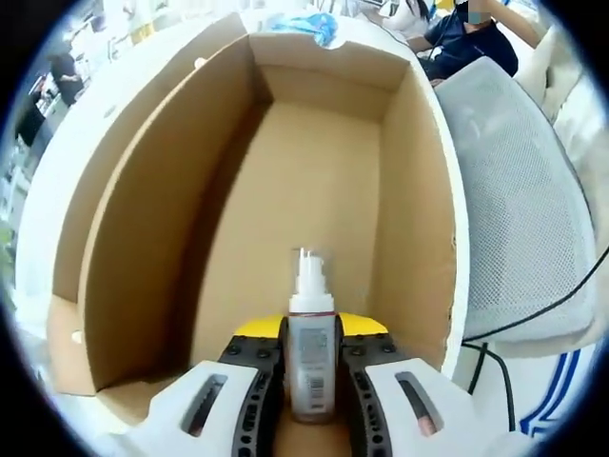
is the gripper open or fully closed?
partly open, around a bottle
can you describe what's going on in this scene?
a gripper with yellow-tipped jaws is over an open cardboard box, with a clear bottle with a white top between its jaws. the box sits on a white surface beside a grey mesh panel. a few people are in the background.
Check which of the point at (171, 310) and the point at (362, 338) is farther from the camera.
the point at (171, 310)
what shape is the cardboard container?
it's a rectangular box with an open top.
